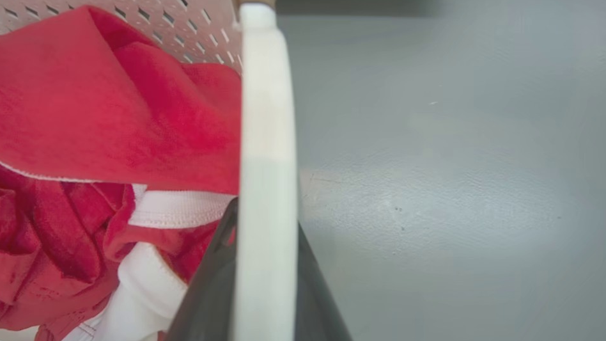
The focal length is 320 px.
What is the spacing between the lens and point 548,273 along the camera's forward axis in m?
0.20

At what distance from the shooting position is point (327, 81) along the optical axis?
23.1cm

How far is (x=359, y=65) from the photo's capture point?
23.0 centimetres

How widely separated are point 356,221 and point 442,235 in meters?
0.06

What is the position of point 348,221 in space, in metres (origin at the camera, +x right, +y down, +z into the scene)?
(0.031, 0.035, 0.219)

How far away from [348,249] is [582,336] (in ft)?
0.49

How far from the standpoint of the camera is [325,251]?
0.22 metres

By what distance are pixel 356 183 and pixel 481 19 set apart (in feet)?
0.44

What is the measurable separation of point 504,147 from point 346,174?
0.10 metres

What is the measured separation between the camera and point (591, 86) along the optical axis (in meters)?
0.21

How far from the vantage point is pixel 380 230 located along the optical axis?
0.22m

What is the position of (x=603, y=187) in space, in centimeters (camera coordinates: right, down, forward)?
(18.2, 1.1, 20.5)

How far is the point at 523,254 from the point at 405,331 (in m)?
0.09

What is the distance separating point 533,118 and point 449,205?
74 mm

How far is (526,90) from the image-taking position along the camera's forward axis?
0.713ft

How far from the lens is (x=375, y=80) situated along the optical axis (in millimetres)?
228

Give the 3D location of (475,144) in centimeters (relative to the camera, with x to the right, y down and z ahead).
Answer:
(11.0, -1.6, 21.6)

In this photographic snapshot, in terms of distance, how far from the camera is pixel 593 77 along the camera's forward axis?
0.701ft
